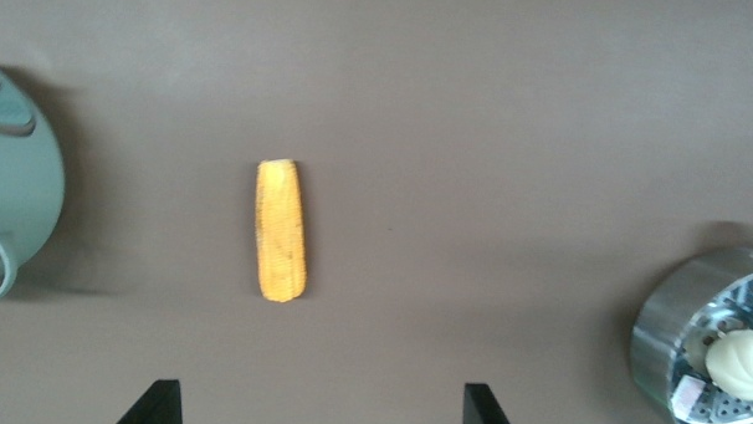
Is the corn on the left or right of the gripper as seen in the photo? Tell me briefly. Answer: The lateral correction needed for the corn is to the left.
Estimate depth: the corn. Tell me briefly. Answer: From the viewpoint of this photo, the corn is 0.511 m away.
